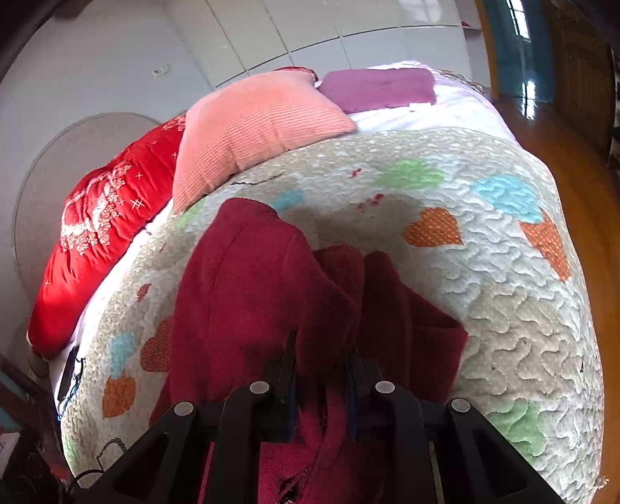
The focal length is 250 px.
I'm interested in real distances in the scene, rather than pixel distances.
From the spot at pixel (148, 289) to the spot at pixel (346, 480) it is forty-three centimetres.
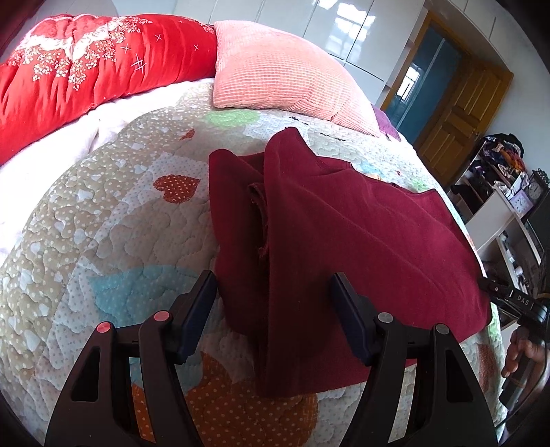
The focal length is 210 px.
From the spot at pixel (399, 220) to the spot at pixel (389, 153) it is thirty-four centimetres.
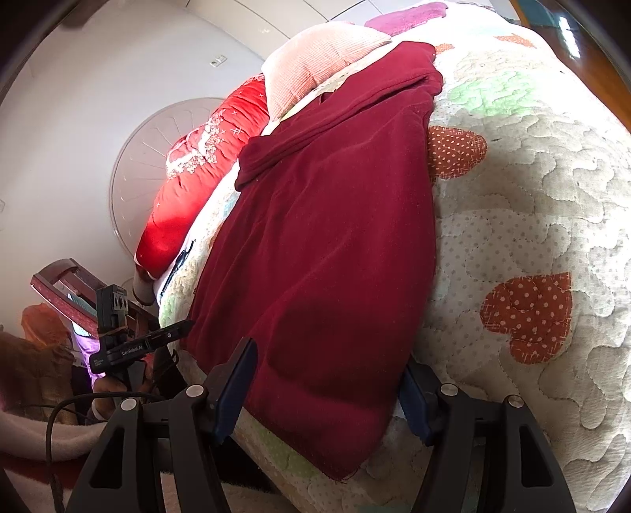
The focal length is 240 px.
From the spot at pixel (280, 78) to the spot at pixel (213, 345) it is sixty-six centimetres.
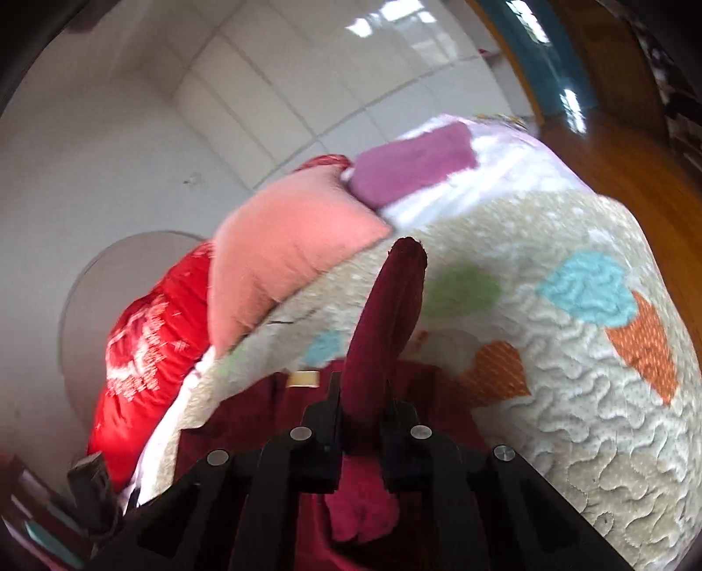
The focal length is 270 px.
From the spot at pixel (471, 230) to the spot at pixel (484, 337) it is sixteen centimetres.
